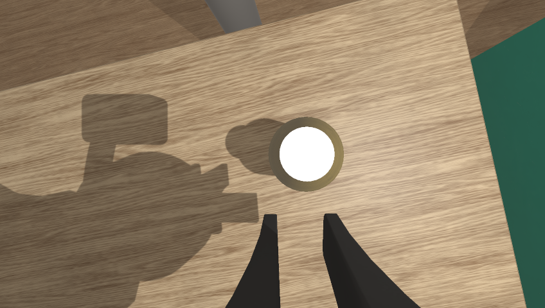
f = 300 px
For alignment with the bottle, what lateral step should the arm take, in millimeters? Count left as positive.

-8

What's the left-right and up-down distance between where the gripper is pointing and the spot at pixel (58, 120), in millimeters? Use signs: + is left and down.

(269, -7)

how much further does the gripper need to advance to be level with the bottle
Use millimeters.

57

